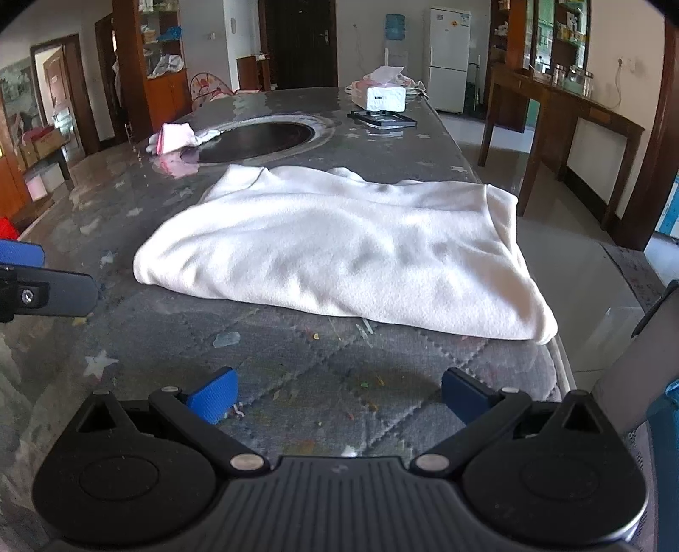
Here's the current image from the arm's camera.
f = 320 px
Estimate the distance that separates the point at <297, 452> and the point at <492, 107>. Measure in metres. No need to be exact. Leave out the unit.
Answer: 2.41
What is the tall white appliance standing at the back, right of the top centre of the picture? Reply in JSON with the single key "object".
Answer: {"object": "refrigerator"}
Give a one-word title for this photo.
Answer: Laundry
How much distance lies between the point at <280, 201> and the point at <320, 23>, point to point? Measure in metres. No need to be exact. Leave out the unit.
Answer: 4.63
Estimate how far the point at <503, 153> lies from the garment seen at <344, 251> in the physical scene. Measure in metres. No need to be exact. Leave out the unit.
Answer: 2.95
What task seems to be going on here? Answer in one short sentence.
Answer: A gripper seems to be folding or handling a white cloth on a table.
